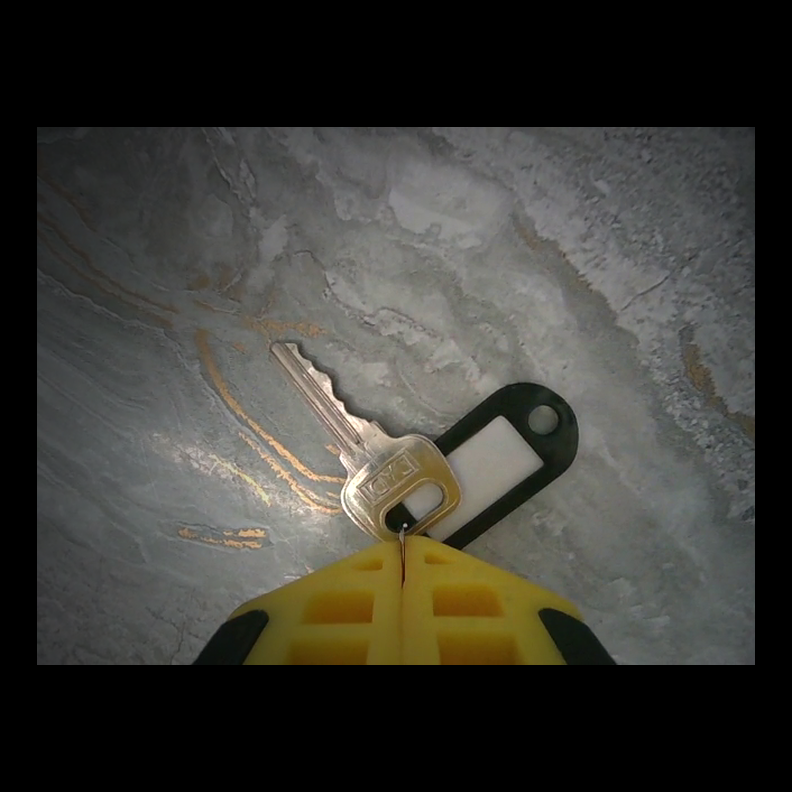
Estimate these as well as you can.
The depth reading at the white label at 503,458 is 96 millimetres.
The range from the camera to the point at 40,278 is 102 millimetres.
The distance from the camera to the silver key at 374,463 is 100 millimetres.
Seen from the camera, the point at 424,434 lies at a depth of 98 millimetres.
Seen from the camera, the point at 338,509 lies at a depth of 103 millimetres.
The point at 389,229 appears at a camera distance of 91 millimetres.
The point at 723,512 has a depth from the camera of 93 millimetres.
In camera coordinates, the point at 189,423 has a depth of 103 millimetres.
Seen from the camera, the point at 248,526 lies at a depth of 106 millimetres.
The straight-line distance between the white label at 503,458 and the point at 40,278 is 115 millimetres.
